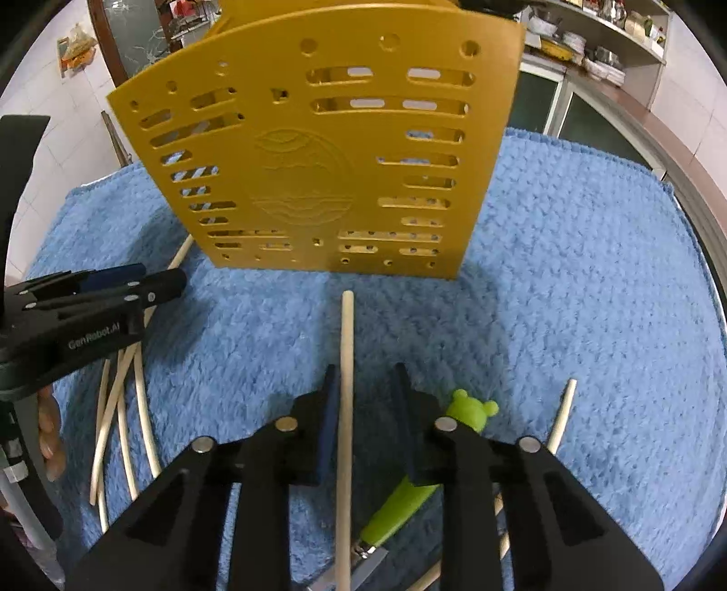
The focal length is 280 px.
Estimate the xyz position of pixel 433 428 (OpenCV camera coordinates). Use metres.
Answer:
(0.022, 0.042, 0.081)

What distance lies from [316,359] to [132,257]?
19.7 centimetres

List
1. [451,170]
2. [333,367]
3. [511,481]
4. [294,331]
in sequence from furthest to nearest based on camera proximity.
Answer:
[294,331]
[333,367]
[451,170]
[511,481]

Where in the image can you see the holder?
(318, 159)

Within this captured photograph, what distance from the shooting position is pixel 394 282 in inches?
6.09

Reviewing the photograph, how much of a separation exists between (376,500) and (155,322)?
0.17m

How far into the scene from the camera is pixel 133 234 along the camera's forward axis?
196 millimetres

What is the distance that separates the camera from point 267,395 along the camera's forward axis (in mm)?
128

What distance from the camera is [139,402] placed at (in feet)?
0.39

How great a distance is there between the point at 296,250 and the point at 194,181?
0.07m

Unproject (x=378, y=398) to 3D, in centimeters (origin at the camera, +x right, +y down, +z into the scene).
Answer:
(0.7, 4.7, 12.6)

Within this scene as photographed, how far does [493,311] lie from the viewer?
0.469 ft

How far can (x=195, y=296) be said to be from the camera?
0.16 m

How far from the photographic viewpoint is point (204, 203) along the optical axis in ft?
0.41

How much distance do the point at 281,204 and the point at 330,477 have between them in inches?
5.02

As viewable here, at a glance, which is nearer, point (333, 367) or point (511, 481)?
point (511, 481)

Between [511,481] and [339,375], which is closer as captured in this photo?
[511,481]

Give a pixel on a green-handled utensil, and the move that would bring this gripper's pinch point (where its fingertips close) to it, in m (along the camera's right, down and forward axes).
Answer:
(406, 502), offset (0.017, 0.049, -0.036)

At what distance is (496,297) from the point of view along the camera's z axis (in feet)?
0.48
